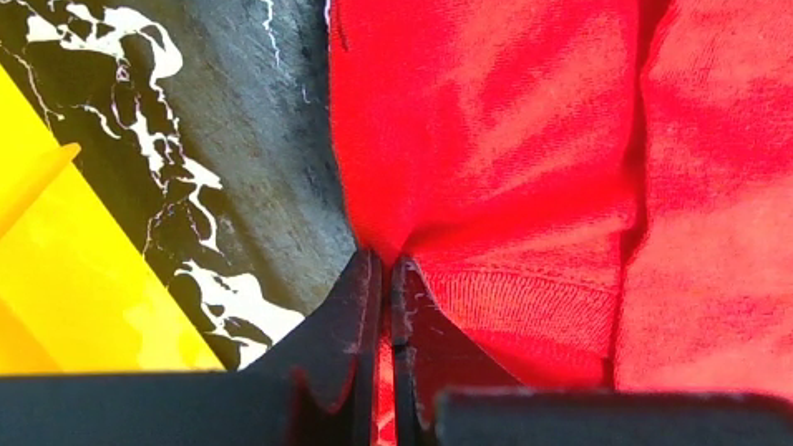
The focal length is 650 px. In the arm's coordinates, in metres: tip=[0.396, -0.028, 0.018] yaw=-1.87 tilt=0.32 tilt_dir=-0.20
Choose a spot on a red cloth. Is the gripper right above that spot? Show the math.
Red cloth: pixel (629, 52)
Where the gripper would land: (390, 259)
Gap right in the picture: about 0.046 m
Gap up in the picture: about 0.053 m
Picture right, in the arm's axes = (cos(yaw), sin(yaw)) = (cos(-1.87), sin(-1.87)) = (-0.295, -0.956)
Picture up, in the arm's axes = (-sin(yaw), cos(yaw)) = (0.956, -0.295)
Move = gap right * picture right + gap up * picture up = 0.046 * (-0.295, -0.956) + 0.053 * (0.956, -0.295) = (0.037, -0.060) m
New position = tip + move = (0.396, -0.028) + (0.037, -0.060) = (0.433, -0.088) m
Length of the move = sqrt(0.037^2 + (-0.060)^2) = 0.070 m
Lined up (within 0.02 m)? 0.070 >= 0.02, so no
